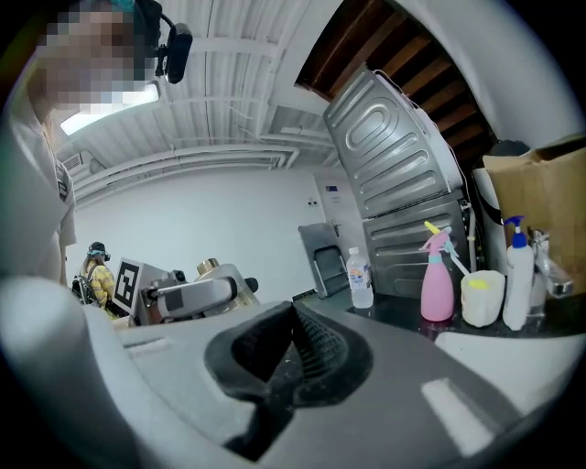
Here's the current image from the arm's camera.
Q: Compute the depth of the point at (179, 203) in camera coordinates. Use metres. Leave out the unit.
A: 1.7
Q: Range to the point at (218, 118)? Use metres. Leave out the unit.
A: 1.4
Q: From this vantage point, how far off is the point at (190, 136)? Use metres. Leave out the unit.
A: 1.5
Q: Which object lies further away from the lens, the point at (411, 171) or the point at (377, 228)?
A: point at (377, 228)
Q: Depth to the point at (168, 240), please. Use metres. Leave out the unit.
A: 1.5
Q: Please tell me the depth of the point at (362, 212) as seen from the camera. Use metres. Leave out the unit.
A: 0.7
